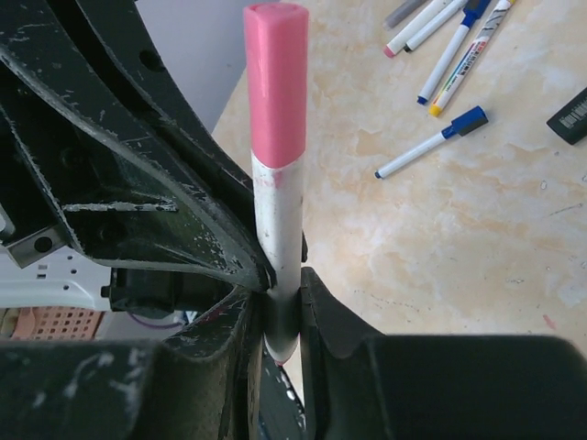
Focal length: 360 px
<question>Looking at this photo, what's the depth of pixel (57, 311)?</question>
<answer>0.782 m.</answer>
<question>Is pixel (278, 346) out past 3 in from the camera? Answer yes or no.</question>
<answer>Yes.</answer>
